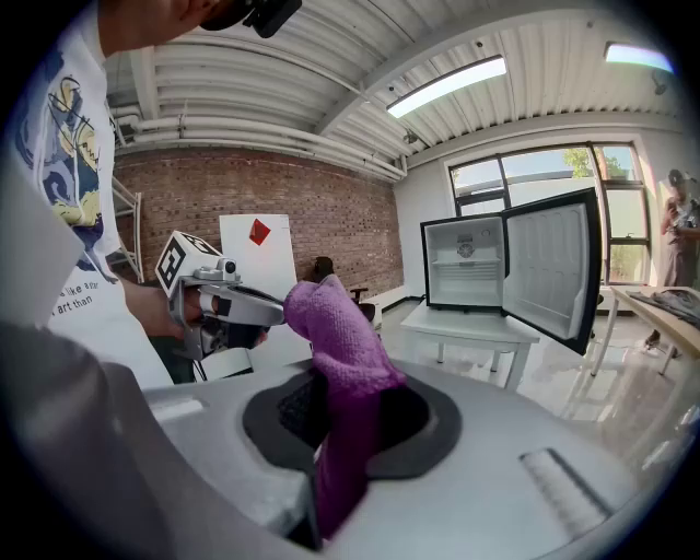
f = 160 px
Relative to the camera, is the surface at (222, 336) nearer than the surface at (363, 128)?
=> yes
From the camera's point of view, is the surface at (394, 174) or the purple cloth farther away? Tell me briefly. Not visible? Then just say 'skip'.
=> the surface at (394, 174)
